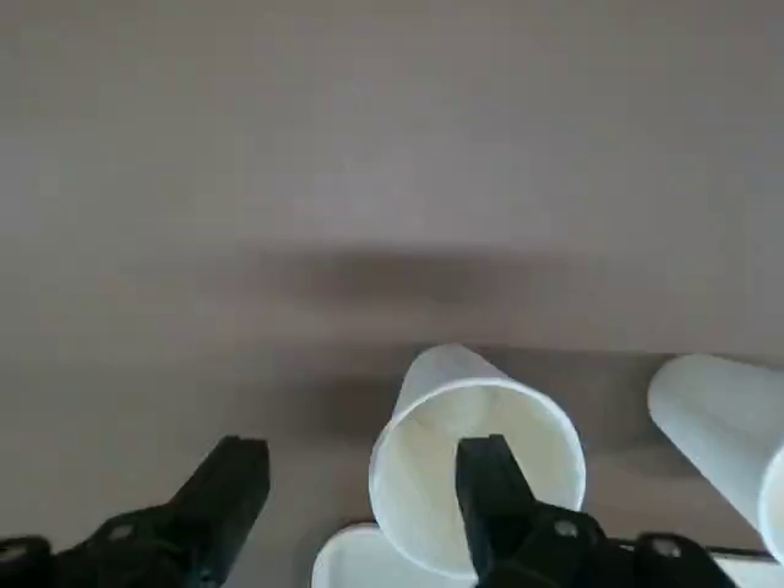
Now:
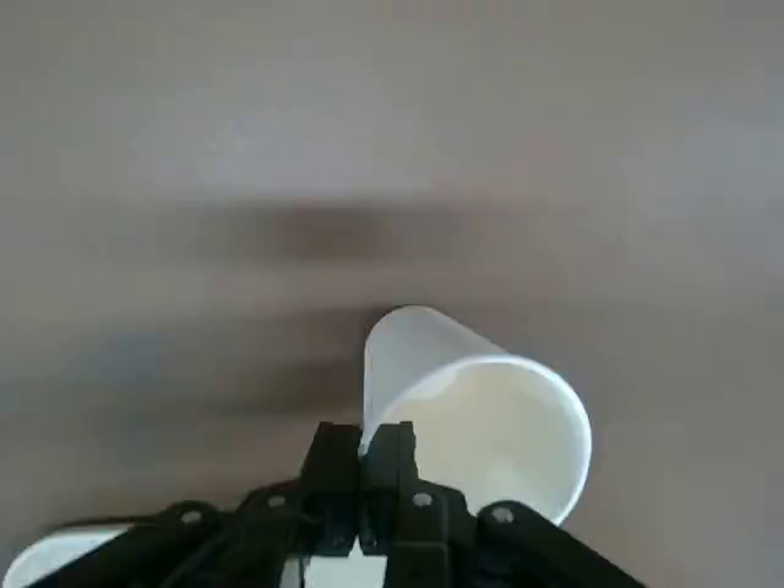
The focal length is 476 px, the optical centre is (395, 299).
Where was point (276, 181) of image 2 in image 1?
[582, 233]
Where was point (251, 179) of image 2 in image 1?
[561, 230]
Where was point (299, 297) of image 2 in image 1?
[589, 336]
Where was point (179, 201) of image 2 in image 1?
[498, 246]
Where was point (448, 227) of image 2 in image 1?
[733, 281]
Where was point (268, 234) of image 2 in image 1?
[569, 279]
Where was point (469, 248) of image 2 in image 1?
[751, 302]
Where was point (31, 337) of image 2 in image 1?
[361, 354]
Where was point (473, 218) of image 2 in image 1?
[757, 274]
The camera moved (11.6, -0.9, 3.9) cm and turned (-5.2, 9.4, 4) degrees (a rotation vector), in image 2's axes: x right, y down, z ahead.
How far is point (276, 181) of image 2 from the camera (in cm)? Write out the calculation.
Match in image 1: (582, 233)
Lens distortion: small
With the camera's turn undone = (582, 233) rotated by (5.2, -9.4, -4) degrees = (493, 183)
Parallax in x = 493 - 276 = 217 px
Pixels from centre = 493 - 395 = 98 px
Depth = (focal length * move right - pixels from centre * move ahead) / parallax = (476 * 11.6 - 98 * 3.9) / 217 = (5521.6 - 382.2) / 217 = 5139.4 / 217 = 23.7 cm
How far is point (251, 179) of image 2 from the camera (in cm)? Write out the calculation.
Match in image 1: (561, 230)
Lens distortion: small
With the camera's turn undone = (561, 230) rotated by (5.2, -9.4, -4) degrees = (473, 180)
Parallax in x = 473 - 251 = 222 px
Pixels from centre = 473 - 395 = 78 px
Depth = (focal length * move right - pixels from centre * move ahead) / parallax = (476 * 11.6 - 78 * 3.9) / 222 = (5521.6 - 304.2) / 222 = 5217.4 / 222 = 23.5 cm
